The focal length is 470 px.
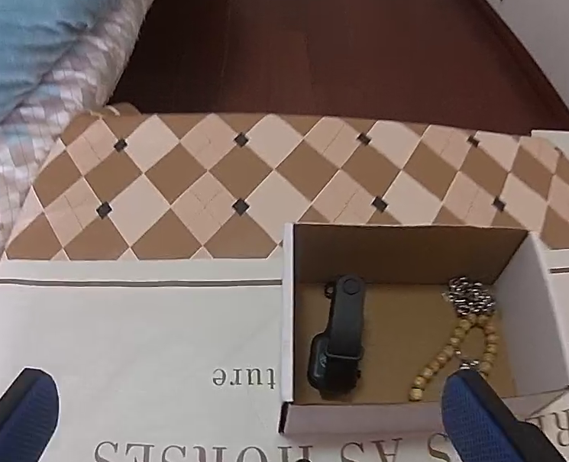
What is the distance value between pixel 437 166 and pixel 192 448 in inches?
13.19

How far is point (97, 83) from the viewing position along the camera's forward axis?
551mm

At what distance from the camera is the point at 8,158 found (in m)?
0.41

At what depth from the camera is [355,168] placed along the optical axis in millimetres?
433

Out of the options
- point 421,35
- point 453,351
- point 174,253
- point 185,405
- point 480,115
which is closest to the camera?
point 185,405

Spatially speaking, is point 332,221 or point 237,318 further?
point 332,221

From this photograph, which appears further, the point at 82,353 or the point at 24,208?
the point at 24,208

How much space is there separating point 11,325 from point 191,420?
0.537ft

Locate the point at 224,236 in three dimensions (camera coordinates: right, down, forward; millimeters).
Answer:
(-49, 4, 380)

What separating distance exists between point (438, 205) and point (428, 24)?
1424mm

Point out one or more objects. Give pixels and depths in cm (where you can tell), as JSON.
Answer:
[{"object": "black watch band", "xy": [340, 336]}, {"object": "wooden bead bracelet", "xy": [462, 347]}, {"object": "checkered table", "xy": [237, 168], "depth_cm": 42.7}, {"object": "open cardboard box", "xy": [538, 321], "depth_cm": 28.4}]

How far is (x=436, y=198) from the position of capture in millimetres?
415

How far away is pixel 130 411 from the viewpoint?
0.945 feet

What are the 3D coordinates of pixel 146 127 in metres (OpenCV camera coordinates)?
(-0.140, -0.106, 0.458)

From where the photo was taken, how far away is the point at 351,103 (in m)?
1.23

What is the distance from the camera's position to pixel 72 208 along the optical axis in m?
0.39

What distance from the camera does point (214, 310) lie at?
0.34 metres

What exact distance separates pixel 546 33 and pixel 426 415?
140.0 cm
